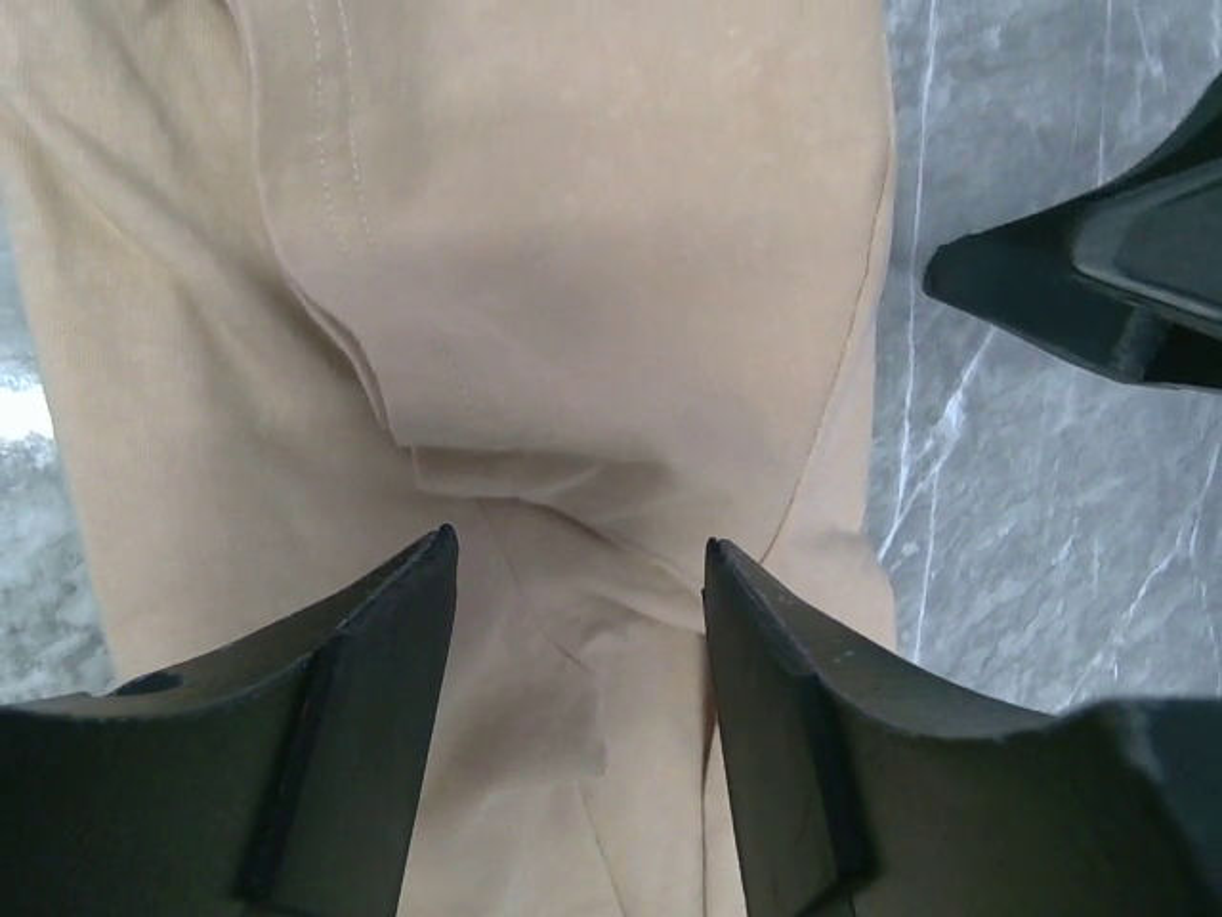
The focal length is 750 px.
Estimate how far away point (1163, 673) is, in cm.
39.1
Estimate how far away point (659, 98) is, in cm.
19.4
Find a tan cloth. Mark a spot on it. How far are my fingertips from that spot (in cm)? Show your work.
Where the fingertips would meet: at (578, 552), depth ~ 14.9 cm
Tan cloth: at (384, 272), depth ~ 16.4 cm
Ahead = object depth - fingertip depth = 16.4 - 14.9 = 1.5 cm
Right of the fingertips ~ -4.3 cm
Down from the fingertips ~ -6.0 cm
Distance = sqrt(ahead**2 + right**2 + down**2) = sqrt(1.5**2 + (-4.3)**2 + (-6.0)**2) = 7.5 cm
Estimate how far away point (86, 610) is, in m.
0.156
